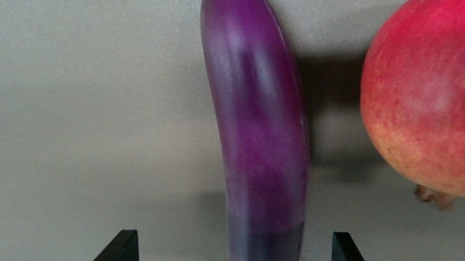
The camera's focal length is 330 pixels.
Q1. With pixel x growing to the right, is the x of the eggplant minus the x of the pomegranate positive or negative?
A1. negative

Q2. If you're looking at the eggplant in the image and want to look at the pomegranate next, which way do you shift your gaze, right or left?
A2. right

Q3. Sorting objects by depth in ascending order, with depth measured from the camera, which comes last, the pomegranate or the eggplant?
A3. the eggplant

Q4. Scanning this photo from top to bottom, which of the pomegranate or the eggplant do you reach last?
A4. the eggplant

